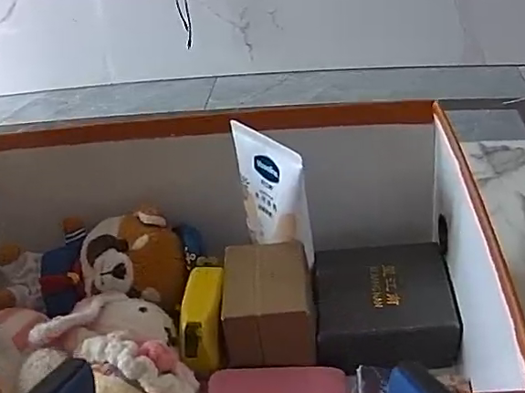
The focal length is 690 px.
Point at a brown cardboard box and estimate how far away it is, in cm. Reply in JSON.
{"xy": [267, 318], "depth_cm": 33.0}
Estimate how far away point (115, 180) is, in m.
0.416
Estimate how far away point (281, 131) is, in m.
0.394
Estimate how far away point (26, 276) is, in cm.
40.6
